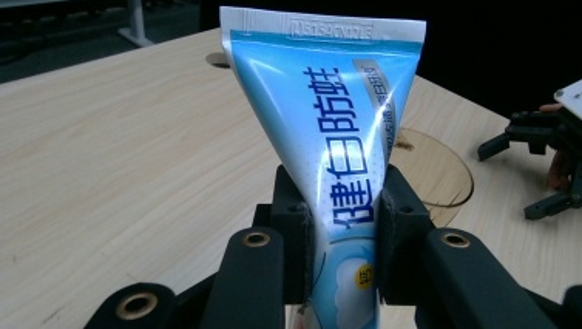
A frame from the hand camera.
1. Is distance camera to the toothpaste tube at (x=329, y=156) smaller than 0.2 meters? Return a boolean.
true
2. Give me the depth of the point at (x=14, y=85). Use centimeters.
35.5 centimeters
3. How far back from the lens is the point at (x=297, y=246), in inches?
3.1 inches
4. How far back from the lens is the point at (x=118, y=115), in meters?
0.353 meters
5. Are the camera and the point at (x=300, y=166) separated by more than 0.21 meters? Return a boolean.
false
